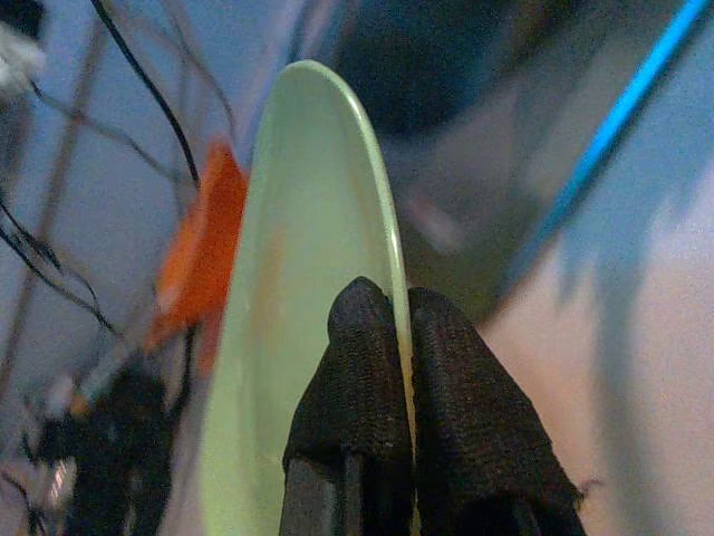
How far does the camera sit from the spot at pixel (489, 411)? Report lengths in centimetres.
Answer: 6.1
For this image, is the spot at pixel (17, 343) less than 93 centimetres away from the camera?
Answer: Yes
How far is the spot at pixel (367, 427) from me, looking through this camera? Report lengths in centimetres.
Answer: 6.0
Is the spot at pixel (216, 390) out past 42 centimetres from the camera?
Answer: No
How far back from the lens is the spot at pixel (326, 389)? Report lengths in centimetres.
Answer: 6.8
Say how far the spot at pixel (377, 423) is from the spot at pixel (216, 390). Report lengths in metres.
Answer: 0.196
